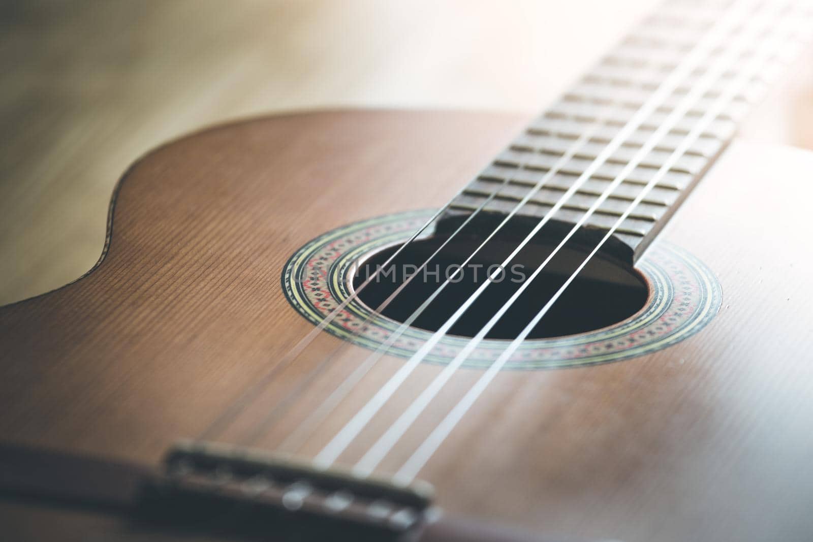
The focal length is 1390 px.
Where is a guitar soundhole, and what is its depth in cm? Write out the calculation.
Position in the image: (568, 311)
Opposite edges: (353, 277), (646, 284)
Span in the image = √((646 - 353)² + (284 - 277)²) = 293 px
Real span ≈ 8.5 cm
Distance = focal length · real span / span in the image = 1390 · 8.5 / 293 = 40.3 cm
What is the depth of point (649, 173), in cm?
41.9
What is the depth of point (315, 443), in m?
0.291
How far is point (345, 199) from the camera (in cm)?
42.7
